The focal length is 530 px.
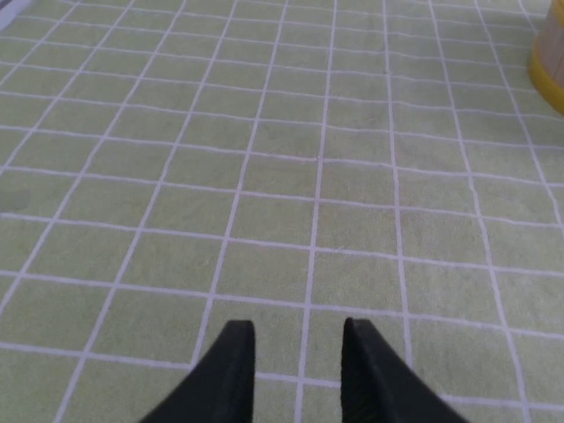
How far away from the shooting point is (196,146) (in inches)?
14.07

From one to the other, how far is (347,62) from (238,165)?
0.169 metres

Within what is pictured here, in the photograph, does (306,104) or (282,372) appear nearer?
(282,372)

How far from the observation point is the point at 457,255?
296mm

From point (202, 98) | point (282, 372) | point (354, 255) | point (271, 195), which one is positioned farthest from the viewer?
point (202, 98)

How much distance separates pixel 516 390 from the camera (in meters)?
0.237

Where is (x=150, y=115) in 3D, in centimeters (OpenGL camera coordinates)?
(-9.4, 6.9, -38.2)

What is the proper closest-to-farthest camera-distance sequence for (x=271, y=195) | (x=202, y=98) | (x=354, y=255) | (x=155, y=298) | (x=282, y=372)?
(x=282, y=372), (x=155, y=298), (x=354, y=255), (x=271, y=195), (x=202, y=98)

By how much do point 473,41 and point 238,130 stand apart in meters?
0.259

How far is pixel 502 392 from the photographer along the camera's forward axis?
0.236 m

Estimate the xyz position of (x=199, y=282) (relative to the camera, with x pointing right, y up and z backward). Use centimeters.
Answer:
(-4.3, -3.7, -27.2)

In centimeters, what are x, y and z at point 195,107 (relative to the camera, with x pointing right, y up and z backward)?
(-6.3, 7.7, -39.2)

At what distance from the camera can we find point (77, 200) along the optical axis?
313 mm

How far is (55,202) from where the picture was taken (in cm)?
31.1

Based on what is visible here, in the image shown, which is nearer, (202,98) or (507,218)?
(507,218)

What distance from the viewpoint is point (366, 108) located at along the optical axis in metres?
0.402

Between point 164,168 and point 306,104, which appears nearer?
point 164,168

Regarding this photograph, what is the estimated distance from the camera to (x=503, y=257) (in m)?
0.296

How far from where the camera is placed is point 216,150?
1.165 feet

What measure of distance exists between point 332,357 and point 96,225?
0.151 metres

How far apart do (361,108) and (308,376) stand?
0.751ft

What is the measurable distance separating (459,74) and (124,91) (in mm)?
271

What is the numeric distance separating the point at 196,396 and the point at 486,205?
0.933 ft
